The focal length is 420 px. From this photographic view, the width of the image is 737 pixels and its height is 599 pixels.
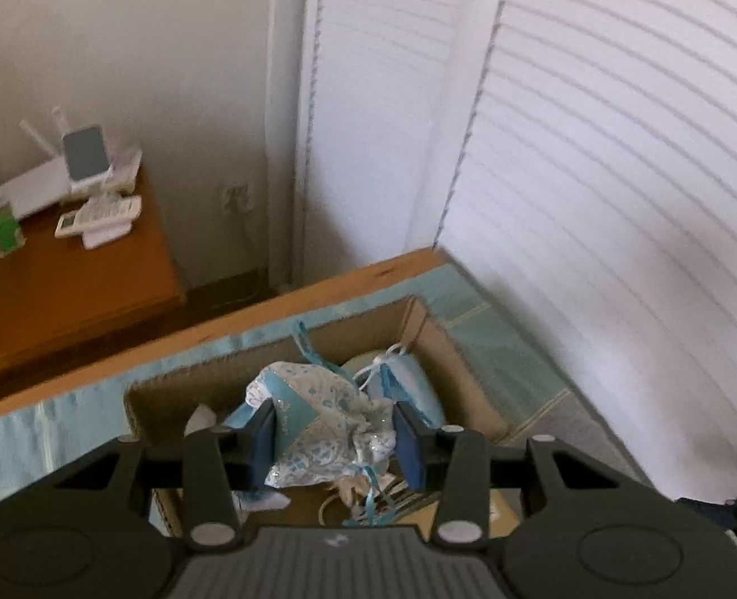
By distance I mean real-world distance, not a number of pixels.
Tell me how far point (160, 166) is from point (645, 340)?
0.852m

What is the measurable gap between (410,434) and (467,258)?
398 mm

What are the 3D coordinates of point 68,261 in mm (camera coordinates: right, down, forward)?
(-412, -56, 470)

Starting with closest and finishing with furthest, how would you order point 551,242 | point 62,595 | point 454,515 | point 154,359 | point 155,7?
point 62,595, point 454,515, point 154,359, point 551,242, point 155,7

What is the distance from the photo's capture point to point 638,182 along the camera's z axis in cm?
27.7

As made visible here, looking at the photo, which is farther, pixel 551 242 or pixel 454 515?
pixel 551 242

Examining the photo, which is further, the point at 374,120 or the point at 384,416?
the point at 374,120

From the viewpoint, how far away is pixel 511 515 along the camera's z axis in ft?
0.752

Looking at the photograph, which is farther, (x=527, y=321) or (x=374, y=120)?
(x=374, y=120)

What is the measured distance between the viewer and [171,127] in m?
0.707

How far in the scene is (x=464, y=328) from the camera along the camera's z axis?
40.8cm

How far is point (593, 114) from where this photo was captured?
29.1 centimetres

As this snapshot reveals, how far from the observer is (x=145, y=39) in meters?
0.557

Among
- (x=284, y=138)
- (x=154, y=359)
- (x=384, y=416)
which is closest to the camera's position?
(x=384, y=416)

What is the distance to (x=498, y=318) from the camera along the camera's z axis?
429mm

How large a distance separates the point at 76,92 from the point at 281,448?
75.7cm

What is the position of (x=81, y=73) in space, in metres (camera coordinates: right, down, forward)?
(-0.488, -0.402, 0.523)

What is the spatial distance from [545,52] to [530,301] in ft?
0.823

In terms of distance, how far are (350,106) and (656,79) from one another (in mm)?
520

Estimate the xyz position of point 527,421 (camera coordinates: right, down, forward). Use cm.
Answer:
(14.2, 10.6, 34.1)

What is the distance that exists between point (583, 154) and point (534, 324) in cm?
18.8

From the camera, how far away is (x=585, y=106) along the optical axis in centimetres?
29.4

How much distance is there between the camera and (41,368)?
0.396 m
